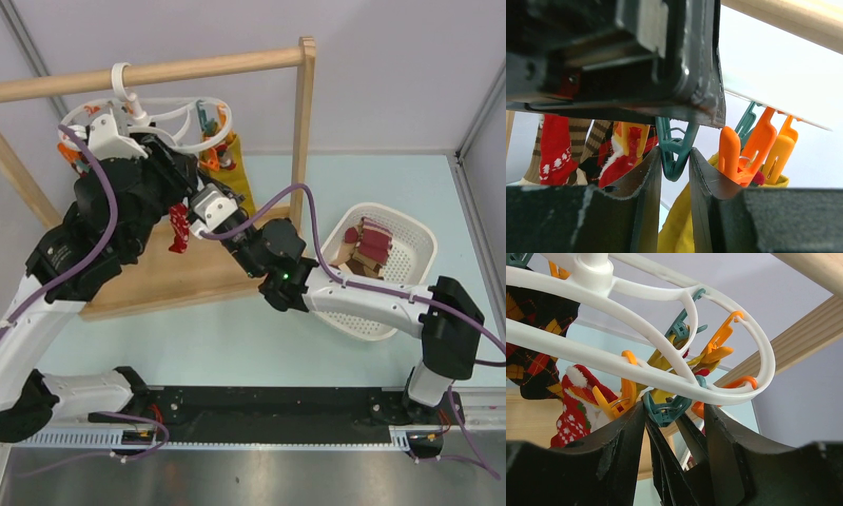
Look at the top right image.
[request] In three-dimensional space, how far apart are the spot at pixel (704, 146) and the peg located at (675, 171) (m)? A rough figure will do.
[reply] 0.50 m
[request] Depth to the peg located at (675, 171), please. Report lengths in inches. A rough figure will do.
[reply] 5 in
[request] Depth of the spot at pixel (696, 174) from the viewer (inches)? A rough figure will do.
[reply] 4 in
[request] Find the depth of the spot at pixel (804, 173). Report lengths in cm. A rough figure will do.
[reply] 51 cm
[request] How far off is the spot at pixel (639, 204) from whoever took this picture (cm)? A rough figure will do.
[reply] 6 cm
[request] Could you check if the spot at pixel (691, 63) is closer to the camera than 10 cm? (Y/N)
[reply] Y
